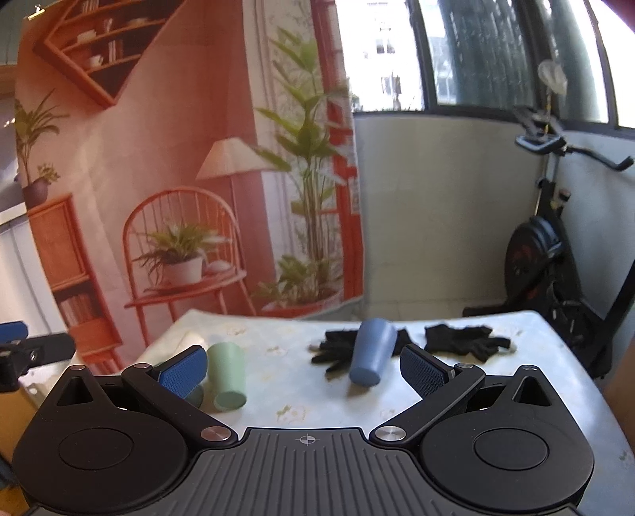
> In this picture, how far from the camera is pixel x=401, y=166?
around 125.6 cm
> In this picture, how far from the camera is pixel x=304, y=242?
around 110.0 cm
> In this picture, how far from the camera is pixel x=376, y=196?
around 133.1 cm
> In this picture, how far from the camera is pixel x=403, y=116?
around 116.4 cm
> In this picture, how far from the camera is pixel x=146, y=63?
around 65.1 cm
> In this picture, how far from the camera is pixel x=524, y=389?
around 6.9 cm
